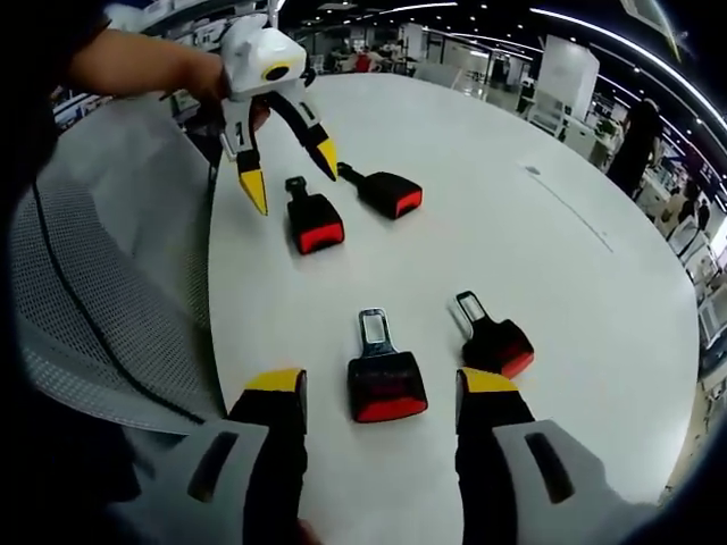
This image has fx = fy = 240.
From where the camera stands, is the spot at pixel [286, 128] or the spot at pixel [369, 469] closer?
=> The spot at pixel [369, 469]
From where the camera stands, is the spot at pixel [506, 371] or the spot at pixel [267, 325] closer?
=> The spot at pixel [506, 371]
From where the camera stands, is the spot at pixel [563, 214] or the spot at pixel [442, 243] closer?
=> The spot at pixel [442, 243]
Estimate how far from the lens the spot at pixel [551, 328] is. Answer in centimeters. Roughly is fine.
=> Around 20 cm
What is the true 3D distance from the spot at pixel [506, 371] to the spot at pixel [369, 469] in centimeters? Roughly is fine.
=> Around 12 cm
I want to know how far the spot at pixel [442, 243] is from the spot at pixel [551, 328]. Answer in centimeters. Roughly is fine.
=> Around 16 cm
